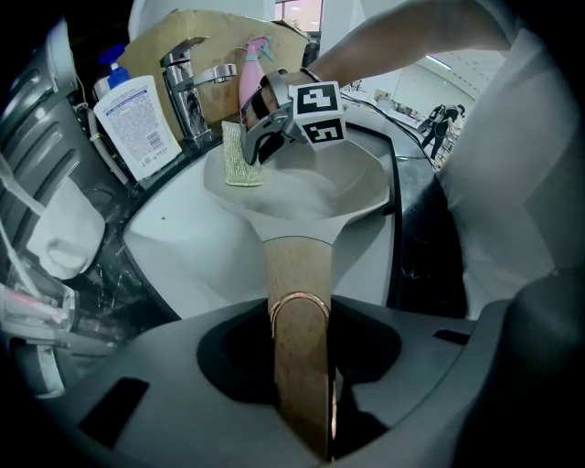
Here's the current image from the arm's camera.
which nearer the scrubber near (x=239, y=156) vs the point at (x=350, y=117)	scrubber near (x=239, y=156)
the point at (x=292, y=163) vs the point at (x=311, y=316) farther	point at (x=292, y=163)
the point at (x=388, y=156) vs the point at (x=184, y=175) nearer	point at (x=184, y=175)
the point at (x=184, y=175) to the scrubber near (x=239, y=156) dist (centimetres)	10
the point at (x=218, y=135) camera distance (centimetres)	22
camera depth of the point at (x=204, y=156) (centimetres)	20
